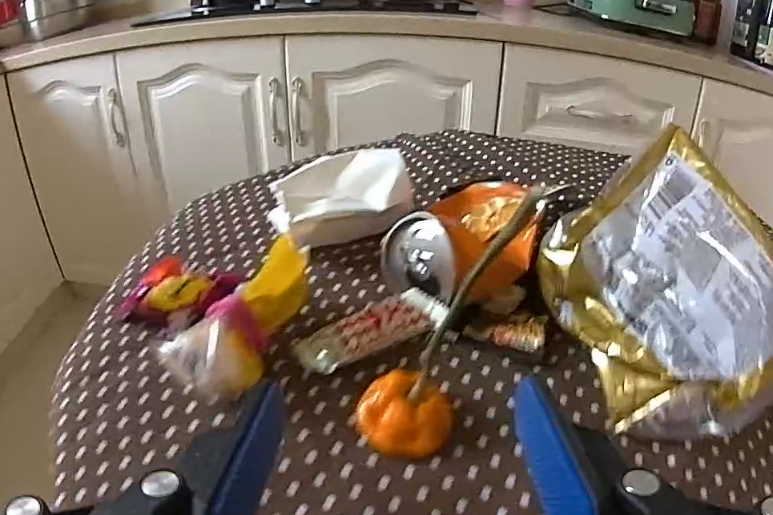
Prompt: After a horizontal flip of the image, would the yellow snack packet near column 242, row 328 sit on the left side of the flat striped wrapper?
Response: No

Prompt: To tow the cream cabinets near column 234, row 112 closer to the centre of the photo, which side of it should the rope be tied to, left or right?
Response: Right

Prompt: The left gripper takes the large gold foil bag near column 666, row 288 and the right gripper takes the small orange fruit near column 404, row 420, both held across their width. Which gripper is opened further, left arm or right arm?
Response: Left arm

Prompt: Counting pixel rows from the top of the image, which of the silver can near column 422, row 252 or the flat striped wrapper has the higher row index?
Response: The flat striped wrapper

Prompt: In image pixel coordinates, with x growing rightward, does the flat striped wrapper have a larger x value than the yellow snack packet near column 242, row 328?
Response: Yes

